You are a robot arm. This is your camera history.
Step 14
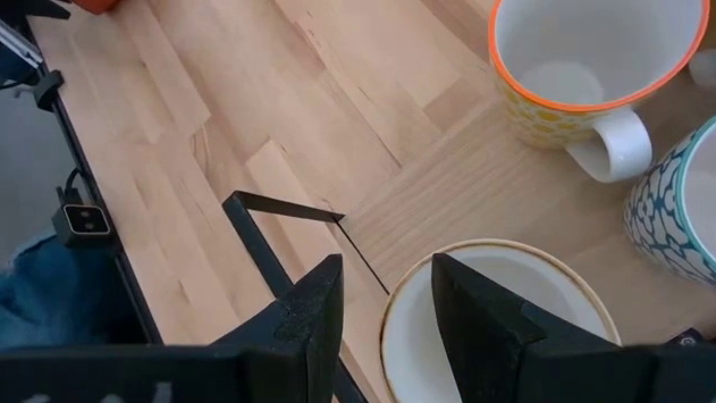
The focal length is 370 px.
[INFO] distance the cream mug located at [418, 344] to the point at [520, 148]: 0.17 m
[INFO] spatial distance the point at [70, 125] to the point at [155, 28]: 0.19 m
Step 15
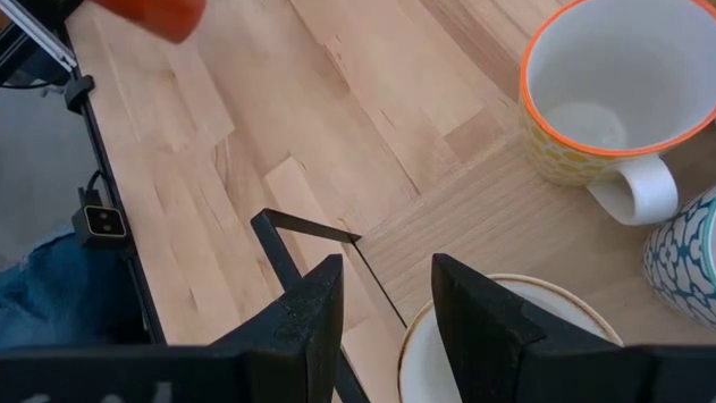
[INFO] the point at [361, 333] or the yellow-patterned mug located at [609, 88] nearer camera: the yellow-patterned mug located at [609, 88]
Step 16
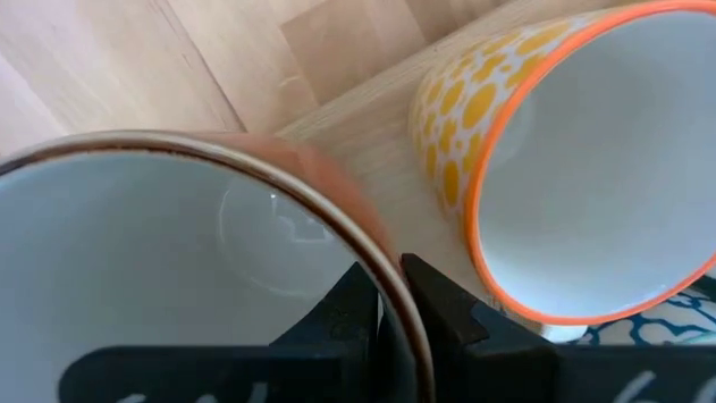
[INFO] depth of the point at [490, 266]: 0.10 m
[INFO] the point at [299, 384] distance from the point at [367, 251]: 0.03 m
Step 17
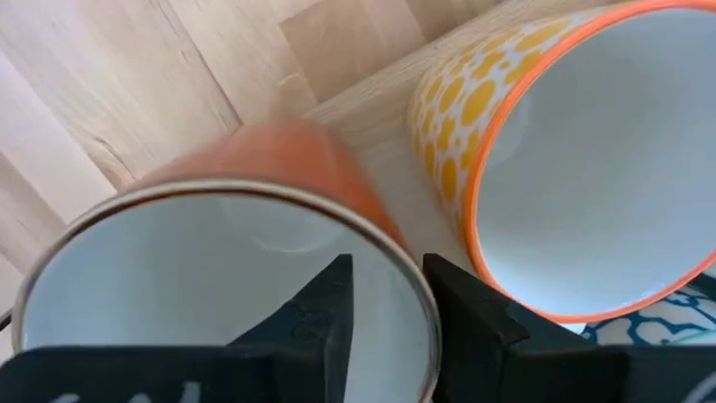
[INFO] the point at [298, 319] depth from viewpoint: 0.07 m
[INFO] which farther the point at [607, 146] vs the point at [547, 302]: the point at [607, 146]
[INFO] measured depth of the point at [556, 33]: 0.08 m
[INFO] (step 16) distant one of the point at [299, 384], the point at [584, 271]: the point at [584, 271]
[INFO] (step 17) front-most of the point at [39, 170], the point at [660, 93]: the point at [660, 93]
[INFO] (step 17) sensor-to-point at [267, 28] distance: 0.20 m
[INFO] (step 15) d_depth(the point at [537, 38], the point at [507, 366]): 0.12 m
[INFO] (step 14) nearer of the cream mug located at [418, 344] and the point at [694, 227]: the cream mug located at [418, 344]
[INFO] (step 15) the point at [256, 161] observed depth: 0.42 m
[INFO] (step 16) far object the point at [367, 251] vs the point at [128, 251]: the point at [128, 251]
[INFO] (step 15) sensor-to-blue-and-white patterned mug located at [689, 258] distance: 0.16 m
